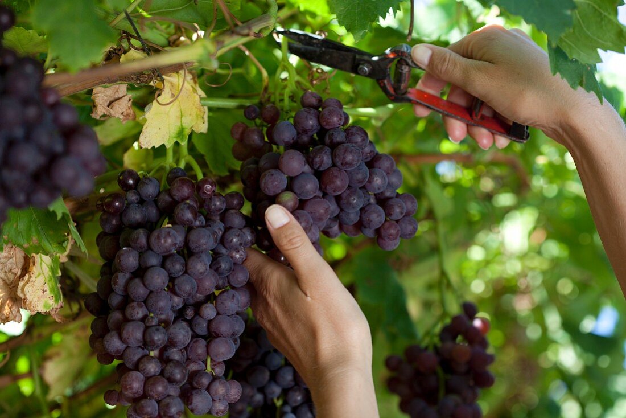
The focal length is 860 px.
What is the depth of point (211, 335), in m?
0.530
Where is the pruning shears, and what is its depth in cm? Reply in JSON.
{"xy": [394, 78], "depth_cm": 64.7}
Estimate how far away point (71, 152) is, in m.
0.404
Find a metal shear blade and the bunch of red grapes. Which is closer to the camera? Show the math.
Metal shear blade: at (326, 52), depth ≈ 61.8 cm
Bunch of red grapes: at (321, 175), depth ≈ 55.1 cm
Compare the depths: 55.1 < 61.8
Closer to the camera: bunch of red grapes
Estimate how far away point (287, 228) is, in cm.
53.0
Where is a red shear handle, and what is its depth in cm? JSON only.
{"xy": [467, 116], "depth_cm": 65.9}
